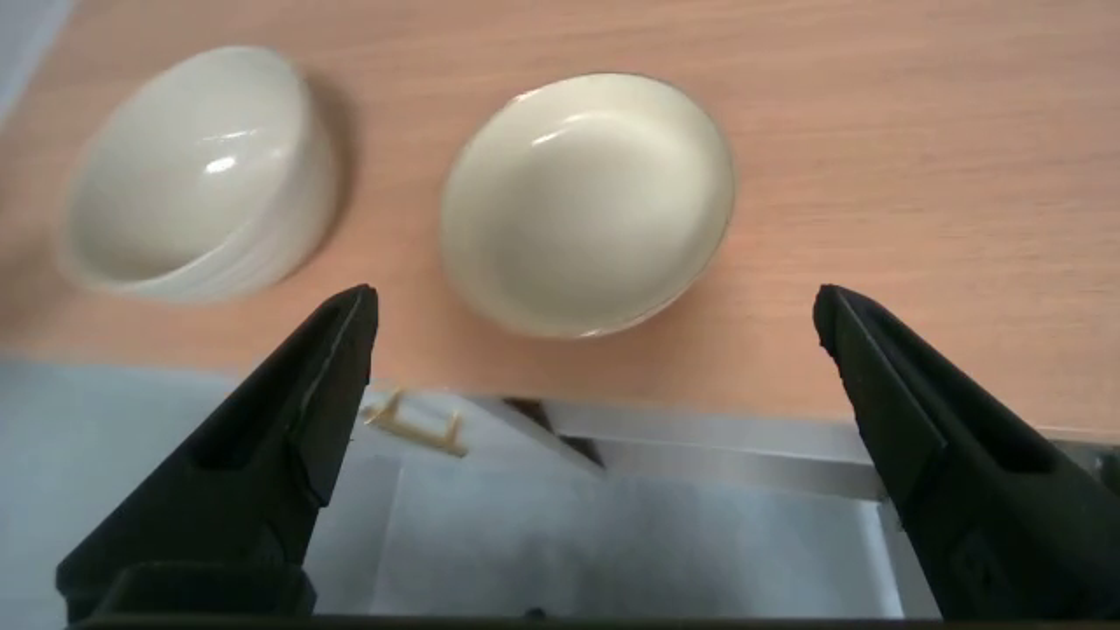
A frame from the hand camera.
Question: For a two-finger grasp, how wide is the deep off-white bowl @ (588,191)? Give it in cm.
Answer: about 14.1 cm

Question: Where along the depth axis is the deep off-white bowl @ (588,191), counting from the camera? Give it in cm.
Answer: about 28.9 cm

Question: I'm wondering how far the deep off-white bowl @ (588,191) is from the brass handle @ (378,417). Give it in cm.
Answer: about 21.3 cm

